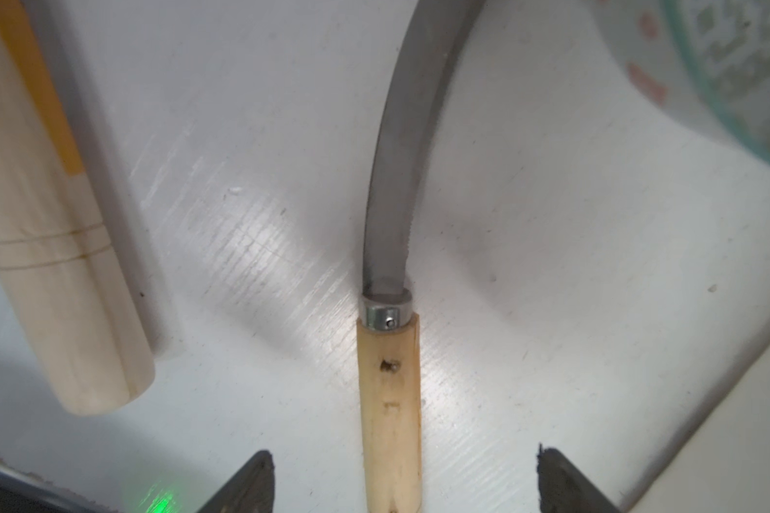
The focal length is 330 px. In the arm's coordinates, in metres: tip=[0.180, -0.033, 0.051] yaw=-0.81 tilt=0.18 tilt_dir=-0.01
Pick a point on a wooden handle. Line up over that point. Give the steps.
Wooden handle: at (22, 189)
Spot straight below the gripper: (378, 406)
Gap right in the picture ≈ -0.084 m
Gap up in the picture ≈ 0.071 m
Picture right, in the arm's axes = (cos(yaw), sin(yaw)) = (cos(-0.81), sin(-0.81)) = (0.689, -0.724)
Picture up, in the arm's axes = (-sin(yaw), cos(yaw)) = (0.724, 0.689)
Move = gap right * picture right + gap up * picture up = -0.084 * (0.689, -0.724) + 0.071 * (0.724, 0.689) = (-0.006, 0.110) m
Goal = tip + move = (0.180, -0.033) + (-0.006, 0.110) = (0.174, 0.077) m
Length of the move = sqrt((-0.006)^2 + 0.110^2) = 0.110 m
Already lined up (within 0.02 m)? 0.110 >= 0.02, so no
